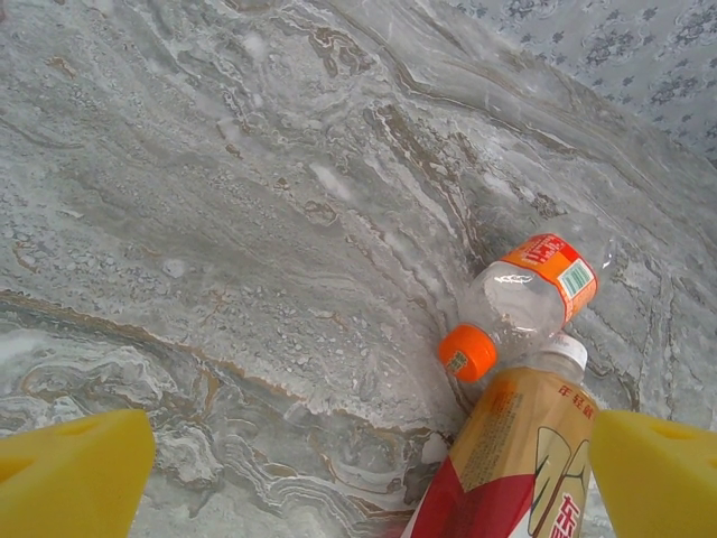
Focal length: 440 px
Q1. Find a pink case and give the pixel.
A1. pink case not found

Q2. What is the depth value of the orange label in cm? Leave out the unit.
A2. 28.4

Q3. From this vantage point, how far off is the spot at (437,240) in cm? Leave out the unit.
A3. 31.4

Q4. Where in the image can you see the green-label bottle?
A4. no green-label bottle visible

